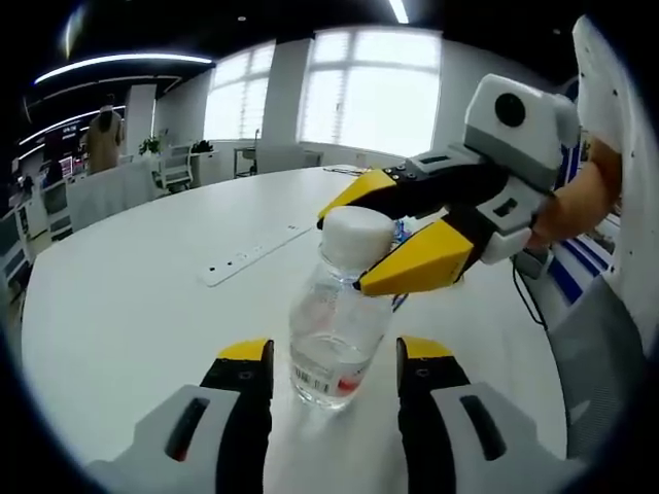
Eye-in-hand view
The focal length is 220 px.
x, y, z in inches of the bottle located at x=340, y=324 relative to the camera (x right, y down, z forward)?
=> 0.1, 1.4, 3.7
